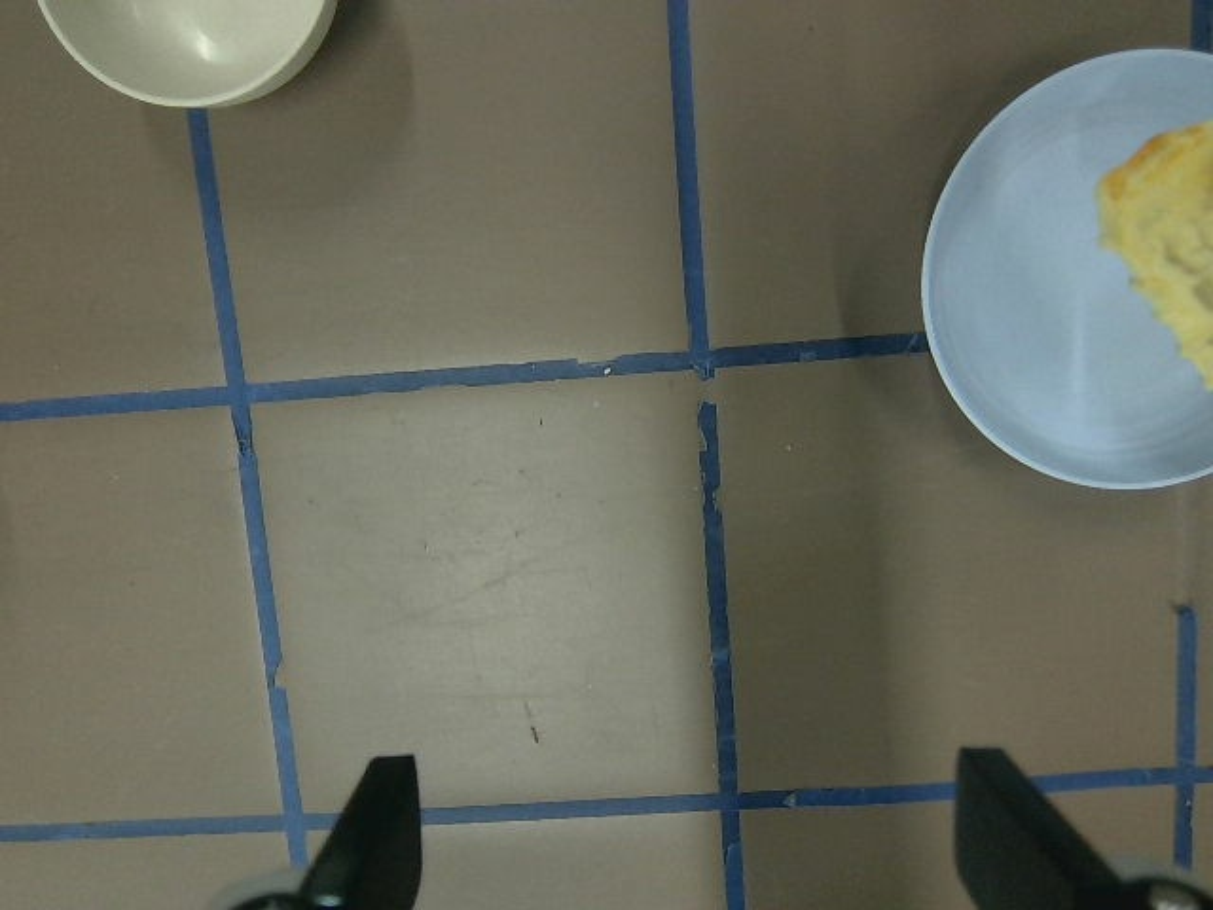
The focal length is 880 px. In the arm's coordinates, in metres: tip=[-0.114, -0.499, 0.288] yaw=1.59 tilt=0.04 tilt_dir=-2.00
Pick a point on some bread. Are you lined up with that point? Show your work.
Bread: at (1157, 200)
Spot straight below the gripper: (659, 514)
Gap right in the image ≈ 0.219 m
Gap up in the image ≈ 0.145 m
Image right, in the arm's axes = (cos(yaw), sin(yaw)) = (cos(1.59), sin(1.59)) = (-0.019, 1.000)
Image up, in the arm's axes = (-sin(yaw), cos(yaw)) = (-1.000, -0.019)
Move = gap right * image right + gap up * image up = 0.219 * (-0.019, 1.000) + 0.145 * (-1.000, -0.019) = (-0.149, 0.216) m
New position = tip + move = (-0.114, -0.499) + (-0.149, 0.216) = (-0.263, -0.283) m
Length of the move = sqrt((-0.149)^2 + 0.216^2) = 0.262 m
Lined up (within 0.02 m)? 0.262 >= 0.02, so no
